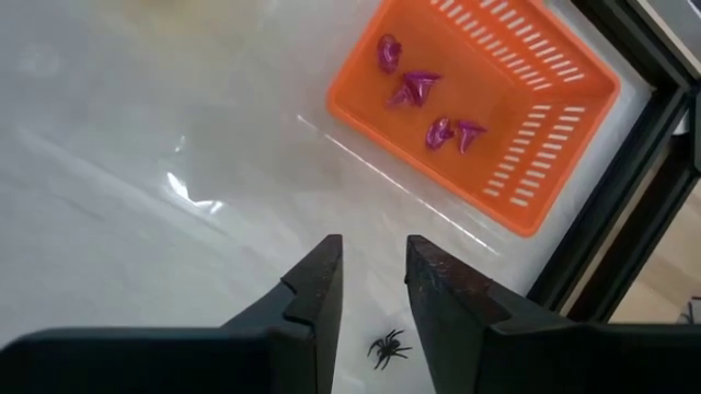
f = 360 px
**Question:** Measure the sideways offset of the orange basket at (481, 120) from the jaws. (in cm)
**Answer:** 8.4 cm right

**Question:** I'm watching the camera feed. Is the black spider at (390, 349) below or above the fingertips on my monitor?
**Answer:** Below

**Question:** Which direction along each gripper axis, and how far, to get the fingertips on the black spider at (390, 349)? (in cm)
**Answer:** 2.1 cm right, 15.1 cm down, 11.7 cm forward

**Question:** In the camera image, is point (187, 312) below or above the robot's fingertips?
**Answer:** Below

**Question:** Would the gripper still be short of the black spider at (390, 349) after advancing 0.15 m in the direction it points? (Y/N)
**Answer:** N

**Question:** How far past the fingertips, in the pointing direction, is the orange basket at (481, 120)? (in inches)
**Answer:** About 6.4 in

